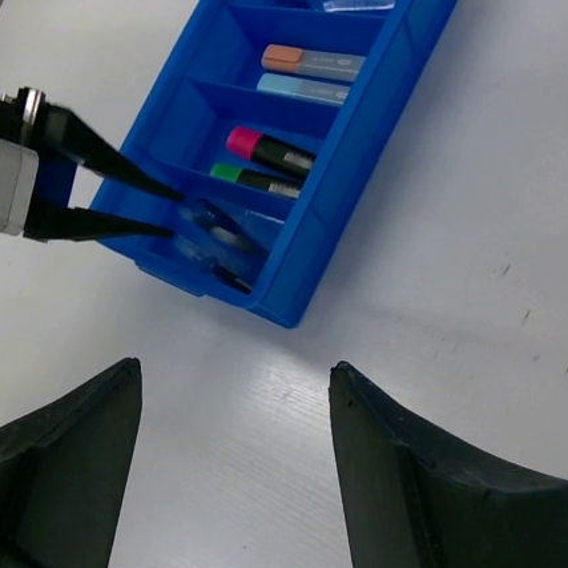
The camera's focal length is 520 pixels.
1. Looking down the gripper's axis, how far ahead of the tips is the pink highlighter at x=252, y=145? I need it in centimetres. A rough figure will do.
34
